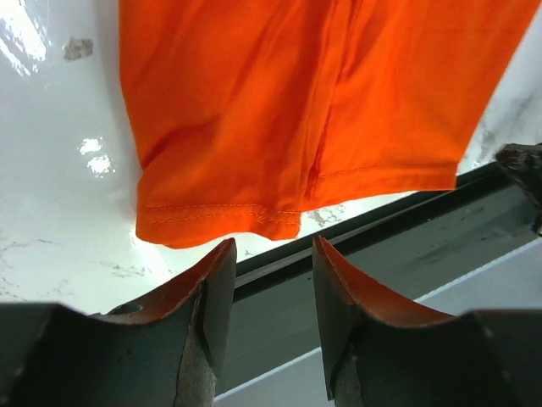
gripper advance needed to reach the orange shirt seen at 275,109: 5.5 cm.
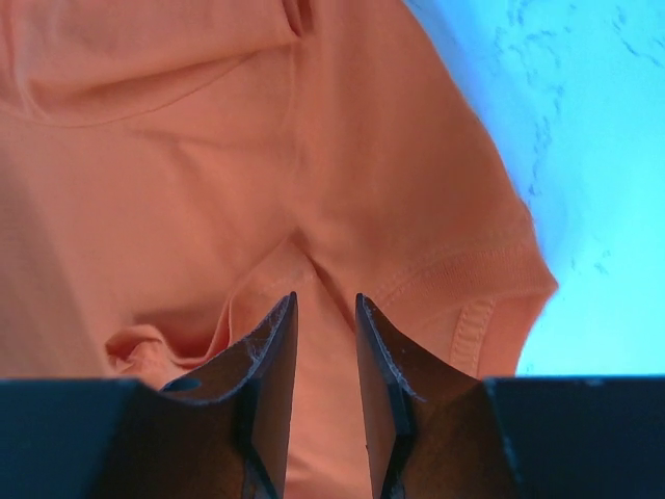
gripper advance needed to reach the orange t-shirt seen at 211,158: 6.3 cm.
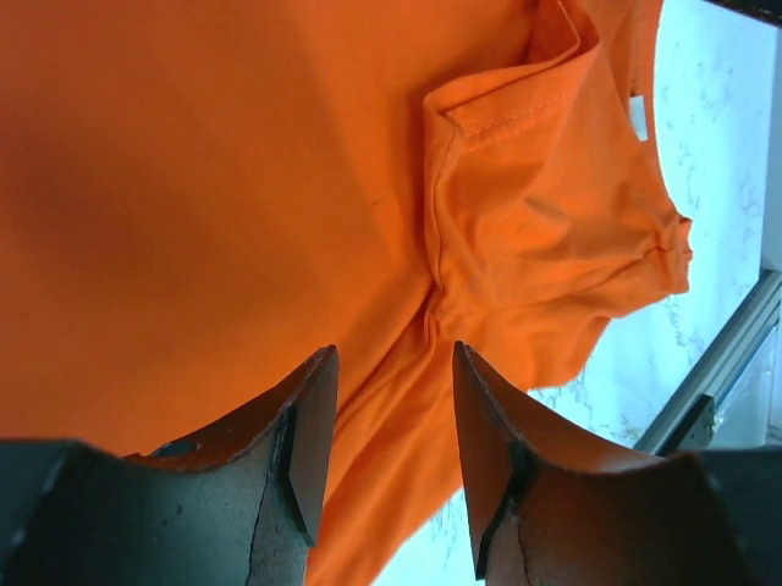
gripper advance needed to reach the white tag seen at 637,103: 17.6 cm.
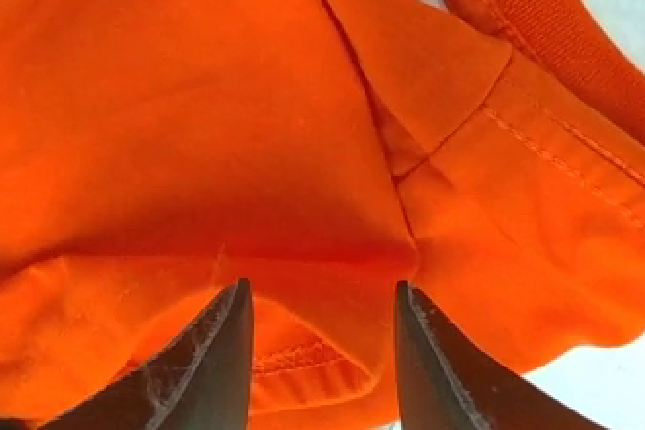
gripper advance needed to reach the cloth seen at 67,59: 7.6 cm.
